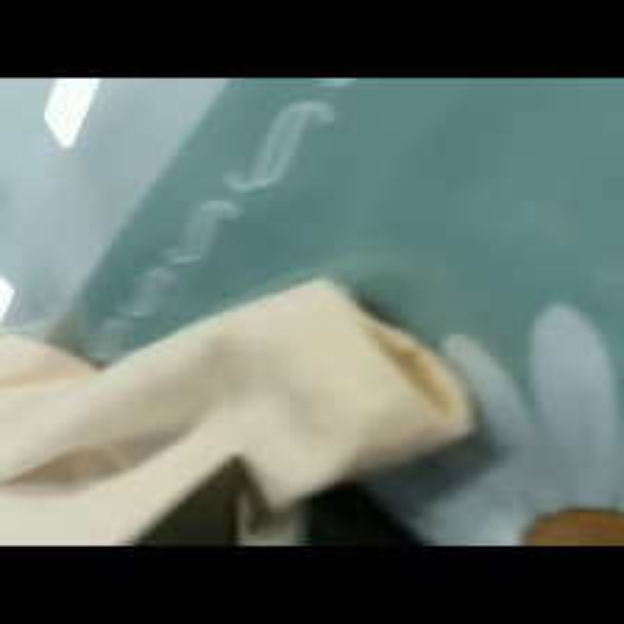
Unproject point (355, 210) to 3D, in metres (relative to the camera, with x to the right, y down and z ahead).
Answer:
(0.017, -0.028, 0.131)

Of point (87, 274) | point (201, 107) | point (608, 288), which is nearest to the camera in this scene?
point (608, 288)

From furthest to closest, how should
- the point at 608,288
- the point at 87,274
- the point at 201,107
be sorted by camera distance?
the point at 87,274 > the point at 201,107 > the point at 608,288

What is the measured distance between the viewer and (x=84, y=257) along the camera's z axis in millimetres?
205

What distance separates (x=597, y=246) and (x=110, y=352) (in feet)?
0.53

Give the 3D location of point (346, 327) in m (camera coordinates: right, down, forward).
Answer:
(0.016, -0.004, 0.133)

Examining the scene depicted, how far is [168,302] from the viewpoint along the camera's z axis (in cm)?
18.7

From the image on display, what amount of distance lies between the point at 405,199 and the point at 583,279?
1.38 inches

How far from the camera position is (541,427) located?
4.91 inches

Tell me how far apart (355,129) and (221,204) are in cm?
4.4

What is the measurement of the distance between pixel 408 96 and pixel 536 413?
0.212 feet

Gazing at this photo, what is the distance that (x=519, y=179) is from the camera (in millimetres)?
107

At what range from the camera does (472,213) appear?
0.377 ft

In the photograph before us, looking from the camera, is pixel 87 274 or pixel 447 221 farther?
pixel 87 274

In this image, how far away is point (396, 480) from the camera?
0.15 meters

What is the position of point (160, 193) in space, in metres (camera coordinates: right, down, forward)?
(-0.029, -0.040, 0.168)

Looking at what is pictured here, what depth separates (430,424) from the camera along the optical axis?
127 mm

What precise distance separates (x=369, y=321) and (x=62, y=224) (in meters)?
0.12

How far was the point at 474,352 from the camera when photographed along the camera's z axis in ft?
0.42

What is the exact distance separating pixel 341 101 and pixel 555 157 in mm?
41

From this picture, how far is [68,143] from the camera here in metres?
0.18

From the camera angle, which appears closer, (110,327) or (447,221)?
(447,221)

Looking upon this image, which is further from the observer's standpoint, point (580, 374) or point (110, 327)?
point (110, 327)
